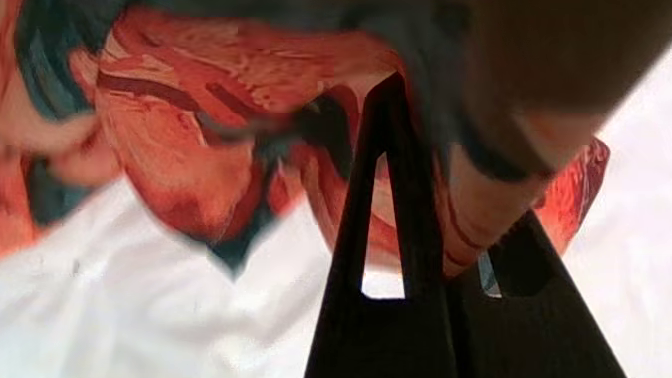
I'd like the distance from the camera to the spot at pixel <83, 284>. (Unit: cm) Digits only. 39.9
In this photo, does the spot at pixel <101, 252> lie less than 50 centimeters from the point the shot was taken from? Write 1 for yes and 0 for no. 1
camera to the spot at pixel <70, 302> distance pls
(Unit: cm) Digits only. 39.7
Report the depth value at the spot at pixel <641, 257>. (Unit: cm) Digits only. 53.4
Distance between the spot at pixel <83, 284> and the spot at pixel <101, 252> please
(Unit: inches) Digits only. 0.8
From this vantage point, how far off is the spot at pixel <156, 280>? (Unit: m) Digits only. 0.410
